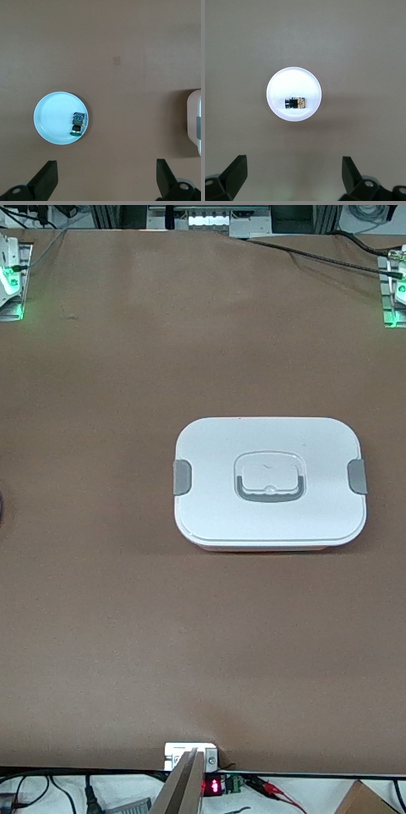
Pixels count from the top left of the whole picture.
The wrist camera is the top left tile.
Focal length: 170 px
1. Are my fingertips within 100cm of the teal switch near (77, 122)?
Yes
